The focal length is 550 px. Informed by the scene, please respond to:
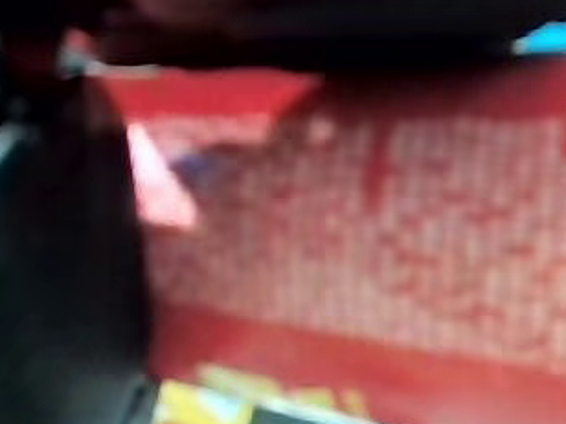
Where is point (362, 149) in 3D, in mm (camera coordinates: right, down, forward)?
(12, -9, 78)

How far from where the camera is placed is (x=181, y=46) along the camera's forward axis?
0.237 ft

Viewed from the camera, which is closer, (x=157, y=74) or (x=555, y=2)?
(x=555, y=2)

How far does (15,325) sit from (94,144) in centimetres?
2.3

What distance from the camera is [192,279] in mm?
86

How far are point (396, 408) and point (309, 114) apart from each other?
1.76 inches

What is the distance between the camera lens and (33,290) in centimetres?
6.7

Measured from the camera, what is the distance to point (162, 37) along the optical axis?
0.07 m

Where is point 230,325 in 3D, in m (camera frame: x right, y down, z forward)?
(-0.008, 0.017, 0.085)

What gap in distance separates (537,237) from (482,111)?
0.02 metres

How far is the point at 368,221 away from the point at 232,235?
2.0cm

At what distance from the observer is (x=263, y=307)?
8.3cm

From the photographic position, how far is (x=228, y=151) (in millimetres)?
83

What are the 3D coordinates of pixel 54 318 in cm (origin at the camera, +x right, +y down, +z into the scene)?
(-2.8, 1.3, 7.1)

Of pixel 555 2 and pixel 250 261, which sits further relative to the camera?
pixel 250 261

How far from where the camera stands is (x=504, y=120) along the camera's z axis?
72 mm

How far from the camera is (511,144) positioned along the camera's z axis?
7.1 centimetres

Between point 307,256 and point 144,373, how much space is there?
34 mm

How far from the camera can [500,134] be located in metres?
0.07

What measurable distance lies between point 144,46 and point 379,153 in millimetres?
35
